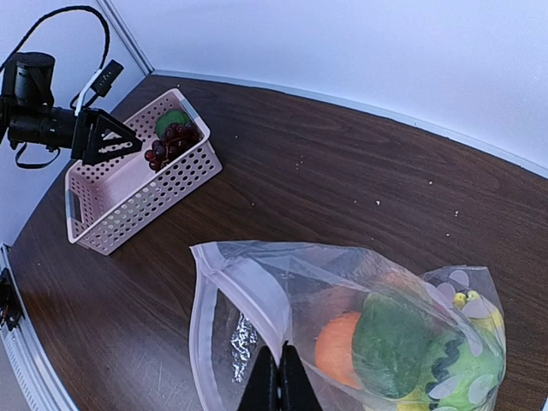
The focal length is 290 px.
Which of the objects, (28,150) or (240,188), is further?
(28,150)

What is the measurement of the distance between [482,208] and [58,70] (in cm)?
100.1

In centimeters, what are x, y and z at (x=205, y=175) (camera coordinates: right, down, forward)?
(-12.0, -4.7, 46.5)

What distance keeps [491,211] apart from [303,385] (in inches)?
15.42

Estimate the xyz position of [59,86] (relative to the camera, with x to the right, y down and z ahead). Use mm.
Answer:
(-613, -330, 605)

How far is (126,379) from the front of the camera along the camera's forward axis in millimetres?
334

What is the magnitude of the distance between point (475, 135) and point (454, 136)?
0.040m

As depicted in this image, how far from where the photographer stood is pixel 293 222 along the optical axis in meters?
0.401

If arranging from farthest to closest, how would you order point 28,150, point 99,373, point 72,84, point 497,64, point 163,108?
point 72,84
point 28,150
point 163,108
point 99,373
point 497,64

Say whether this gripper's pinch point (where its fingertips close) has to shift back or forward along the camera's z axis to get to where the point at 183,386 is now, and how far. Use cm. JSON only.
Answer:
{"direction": "forward", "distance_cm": 22.4}

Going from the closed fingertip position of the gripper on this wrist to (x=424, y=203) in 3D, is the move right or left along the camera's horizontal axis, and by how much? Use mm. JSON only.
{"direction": "right", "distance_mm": 198}

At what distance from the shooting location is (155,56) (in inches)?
29.25

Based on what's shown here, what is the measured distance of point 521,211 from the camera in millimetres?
314

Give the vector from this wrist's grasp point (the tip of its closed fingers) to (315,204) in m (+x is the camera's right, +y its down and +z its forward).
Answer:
(0.050, -0.054, 0.314)

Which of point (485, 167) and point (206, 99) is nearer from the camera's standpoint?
point (485, 167)

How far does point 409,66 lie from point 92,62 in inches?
32.50

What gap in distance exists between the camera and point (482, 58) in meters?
0.292

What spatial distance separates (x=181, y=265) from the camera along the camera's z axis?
0.410 metres

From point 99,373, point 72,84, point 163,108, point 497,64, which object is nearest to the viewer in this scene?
point 497,64

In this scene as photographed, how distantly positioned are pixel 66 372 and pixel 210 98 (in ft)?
2.064

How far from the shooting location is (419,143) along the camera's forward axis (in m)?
0.413

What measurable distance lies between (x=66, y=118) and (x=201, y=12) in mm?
368

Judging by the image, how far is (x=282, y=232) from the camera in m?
0.397

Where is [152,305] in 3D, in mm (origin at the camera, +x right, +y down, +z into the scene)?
(-187, 151, 388)

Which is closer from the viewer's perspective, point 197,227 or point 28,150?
point 197,227

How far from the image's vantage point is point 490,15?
0.239 m

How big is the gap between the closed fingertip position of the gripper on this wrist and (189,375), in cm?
30.9
